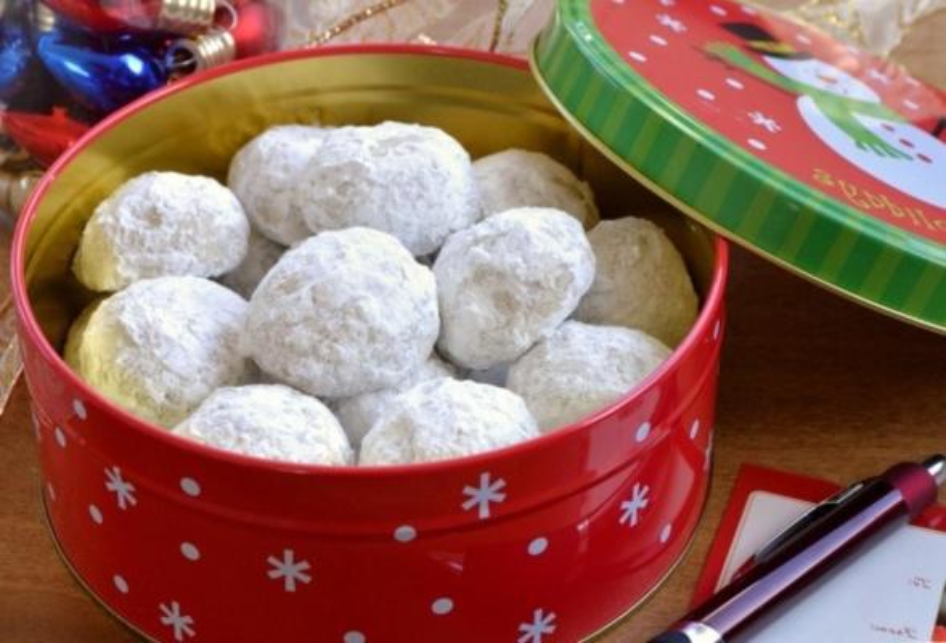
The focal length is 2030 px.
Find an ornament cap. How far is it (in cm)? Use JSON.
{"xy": [201, 52], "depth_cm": 50.4}
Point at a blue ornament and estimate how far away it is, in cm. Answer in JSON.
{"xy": [101, 69], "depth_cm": 49.1}
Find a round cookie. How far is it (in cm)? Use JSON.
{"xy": [344, 314], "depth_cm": 40.5}
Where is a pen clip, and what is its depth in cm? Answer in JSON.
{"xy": [803, 523], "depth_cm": 43.5}
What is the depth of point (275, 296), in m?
0.410
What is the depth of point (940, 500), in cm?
45.1
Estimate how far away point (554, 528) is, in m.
0.391
